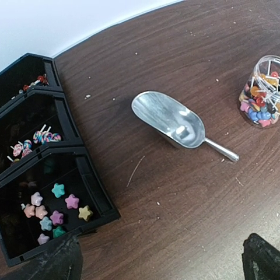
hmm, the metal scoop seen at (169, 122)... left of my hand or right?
Right.
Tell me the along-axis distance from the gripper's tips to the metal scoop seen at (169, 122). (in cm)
21.5 cm.
